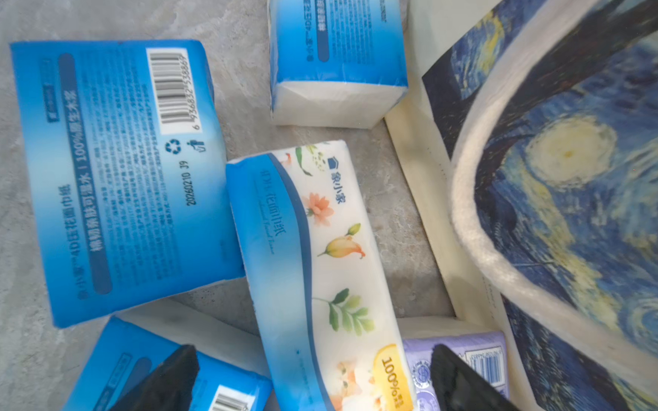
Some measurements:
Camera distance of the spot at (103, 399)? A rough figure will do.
Roughly 11cm.
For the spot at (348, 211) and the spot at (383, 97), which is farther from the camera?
I'd go with the spot at (383, 97).
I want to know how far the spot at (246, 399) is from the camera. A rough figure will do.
It's about 12cm away.
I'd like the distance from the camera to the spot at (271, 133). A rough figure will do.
Around 21cm.
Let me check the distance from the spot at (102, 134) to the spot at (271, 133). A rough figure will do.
roughly 12cm
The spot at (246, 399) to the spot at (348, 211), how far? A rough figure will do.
roughly 10cm
